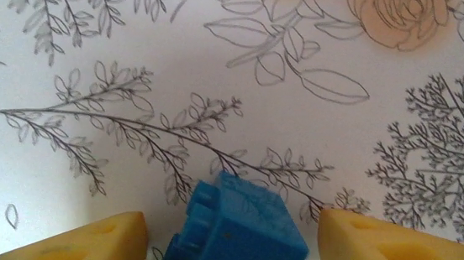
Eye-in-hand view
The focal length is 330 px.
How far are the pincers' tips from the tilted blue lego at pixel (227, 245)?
2.8 centimeters.

